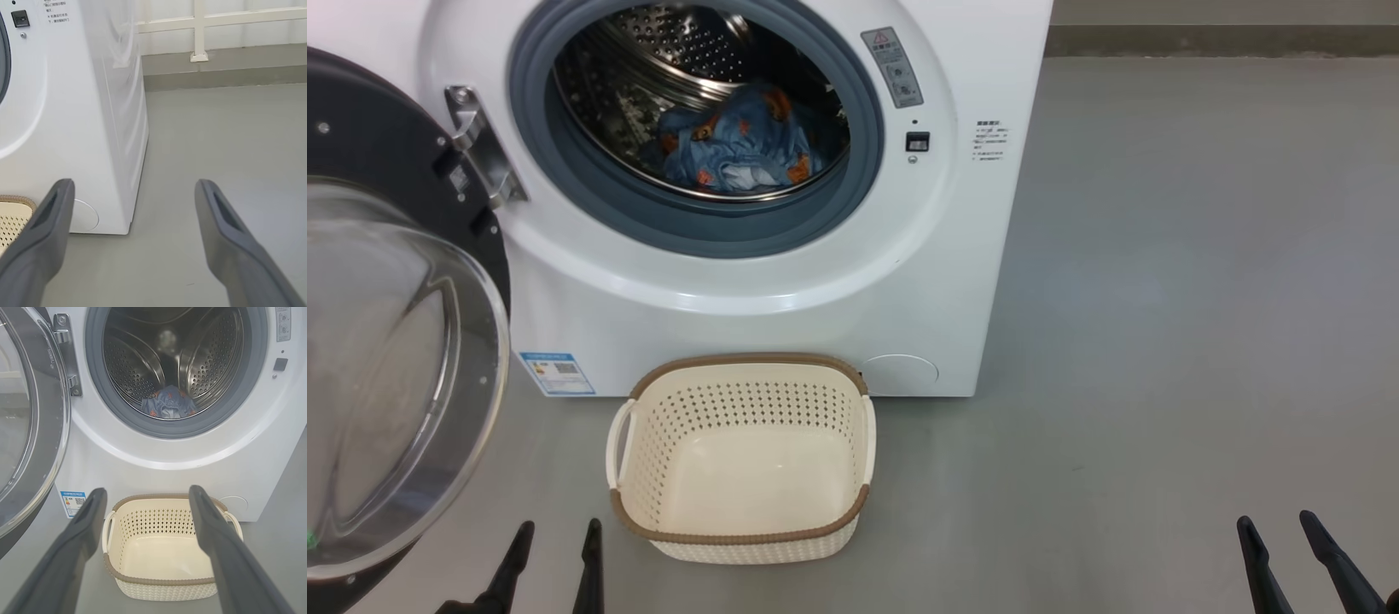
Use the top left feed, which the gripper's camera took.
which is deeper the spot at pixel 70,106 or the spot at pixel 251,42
the spot at pixel 251,42
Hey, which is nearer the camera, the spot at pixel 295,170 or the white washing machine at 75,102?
the white washing machine at 75,102
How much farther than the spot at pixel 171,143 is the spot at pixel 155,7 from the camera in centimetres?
roughly 22.0 centimeters
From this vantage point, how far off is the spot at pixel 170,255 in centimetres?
roughly 57.6 centimeters
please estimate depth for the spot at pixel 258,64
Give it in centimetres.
roughly 111.4 centimeters
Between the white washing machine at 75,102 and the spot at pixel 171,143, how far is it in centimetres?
roughly 48.2 centimeters
